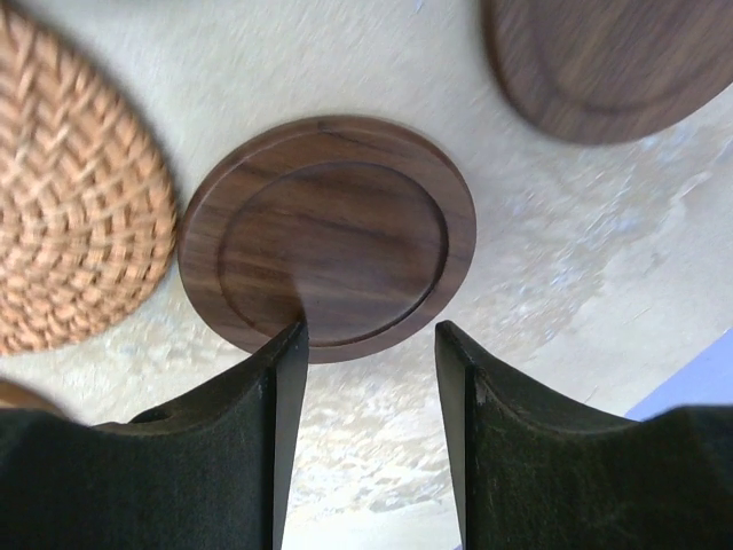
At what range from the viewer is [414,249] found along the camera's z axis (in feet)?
0.464

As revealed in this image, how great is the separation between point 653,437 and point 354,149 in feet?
0.311

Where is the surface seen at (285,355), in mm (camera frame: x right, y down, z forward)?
(-22, 19, 112)

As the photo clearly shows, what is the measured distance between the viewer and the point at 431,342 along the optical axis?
18.2 centimetres

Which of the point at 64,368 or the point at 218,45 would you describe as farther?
the point at 64,368

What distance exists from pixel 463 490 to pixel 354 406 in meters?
0.101

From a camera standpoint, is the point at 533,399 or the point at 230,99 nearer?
the point at 533,399

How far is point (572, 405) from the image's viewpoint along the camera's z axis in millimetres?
79

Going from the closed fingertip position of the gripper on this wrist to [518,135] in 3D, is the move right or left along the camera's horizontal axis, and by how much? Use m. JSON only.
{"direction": "right", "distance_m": 0.043}

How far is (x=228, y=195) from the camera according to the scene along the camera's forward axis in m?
0.116

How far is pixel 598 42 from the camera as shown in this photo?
113mm

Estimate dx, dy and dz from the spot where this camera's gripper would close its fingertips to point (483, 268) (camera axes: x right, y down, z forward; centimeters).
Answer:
(4.0, -2.0, 1.2)

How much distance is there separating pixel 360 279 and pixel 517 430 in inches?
3.42

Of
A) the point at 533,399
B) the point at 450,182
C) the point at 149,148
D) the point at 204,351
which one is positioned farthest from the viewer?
the point at 204,351

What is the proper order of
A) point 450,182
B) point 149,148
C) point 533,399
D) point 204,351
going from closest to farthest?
point 533,399
point 149,148
point 450,182
point 204,351

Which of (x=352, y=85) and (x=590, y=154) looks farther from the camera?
(x=590, y=154)

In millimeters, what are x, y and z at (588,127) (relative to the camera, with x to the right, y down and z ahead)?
(60, -43, 125)

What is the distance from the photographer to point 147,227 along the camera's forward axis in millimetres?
116

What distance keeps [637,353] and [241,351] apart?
0.635 feet

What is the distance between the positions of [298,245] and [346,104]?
42 mm

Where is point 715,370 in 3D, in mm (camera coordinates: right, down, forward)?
(196, 51, 255)

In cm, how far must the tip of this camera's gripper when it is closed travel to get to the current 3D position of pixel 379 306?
0.9

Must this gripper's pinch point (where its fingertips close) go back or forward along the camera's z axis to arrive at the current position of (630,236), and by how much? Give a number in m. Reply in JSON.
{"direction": "forward", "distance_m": 0.019}

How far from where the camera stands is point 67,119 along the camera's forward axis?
9.5 cm

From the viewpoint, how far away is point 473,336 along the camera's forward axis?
0.186 m

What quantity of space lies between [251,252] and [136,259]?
3.0cm

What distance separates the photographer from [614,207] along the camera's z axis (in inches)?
6.19
